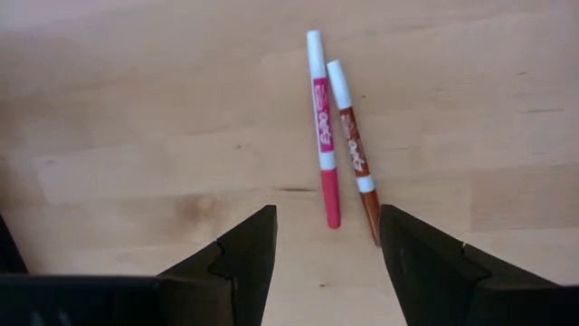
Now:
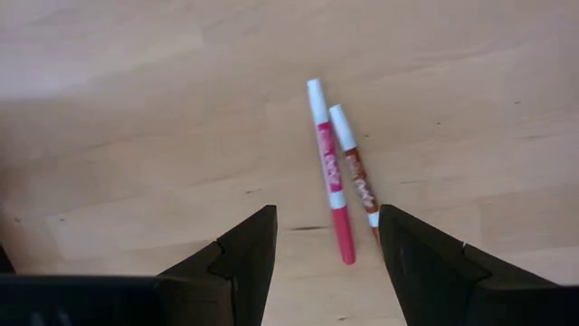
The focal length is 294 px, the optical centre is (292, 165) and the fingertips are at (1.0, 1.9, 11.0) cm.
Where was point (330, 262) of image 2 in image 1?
[316, 227]
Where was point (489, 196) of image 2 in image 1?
[484, 169]
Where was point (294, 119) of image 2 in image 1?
[290, 73]
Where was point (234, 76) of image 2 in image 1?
[232, 22]
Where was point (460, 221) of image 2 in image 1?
[451, 193]
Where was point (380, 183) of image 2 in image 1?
[372, 148]
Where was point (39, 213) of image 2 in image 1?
[26, 154]
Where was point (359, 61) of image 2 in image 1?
[362, 14]
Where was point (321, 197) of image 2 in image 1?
[311, 155]
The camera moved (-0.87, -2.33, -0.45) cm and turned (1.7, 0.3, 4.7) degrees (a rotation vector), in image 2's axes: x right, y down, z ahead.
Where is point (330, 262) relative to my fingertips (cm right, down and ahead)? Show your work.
In image 1: (316, 227)
Lens distortion: small
With the camera's turn undone = (316, 227) rotated by (-1.7, -0.3, -4.7) degrees = (320, 234)
Shift in y = 234 - 262 = -28 px
Pixels from centre = 234 - 165 = 69 px
Depth = (focal length * move down - pixels from centre * move ahead) / shift = (294 * (-2.33) - 69 * (-0.45)) / (-28) = (-685.02 - (-31.05)) / (-28) = -653.97 / (-28) = 23.4 cm
Right of the camera = (x - centre x) * depth / focal length = (330 - 292) * 23.4 / 294 = 3.0 cm
Down from the camera = (y - centre y) * depth / focal length = (262 - 165) * 23.4 / 294 = 7.7 cm
From the fingertips = (right, down, depth) - fingertips = (3.0, 7.7, 23.4) - (1.0, 1.9, 11.0) = (2.0, 5.8, 12.4) cm
Between the fingers? no
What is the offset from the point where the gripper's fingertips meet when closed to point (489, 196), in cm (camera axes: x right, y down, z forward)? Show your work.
In image 1: (484, 169)
Lens distortion: small
With the camera's turn undone = (484, 169) rotated by (-1.7, -0.3, -4.7) degrees = (482, 162)
Shift in y = 162 - 196 = -34 px
Pixels from centre = 162 - 165 = -3 px
Depth = (focal length * move down - pixels from centre * move ahead) / shift = (294 * (-2.33) - (-3) * (-0.45)) / (-34) = (-685.02 - 1.35) / (-34) = -686.37 / (-34) = 20.2 cm
Right of the camera: about 13.8 cm
Down from the camera: about 2.1 cm
From the fingertips = (right, down, depth) - fingertips = (13.8, 2.1, 20.2) - (1.0, 1.9, 11.0) = (12.8, 0.2, 9.2) cm
Between the fingers? no
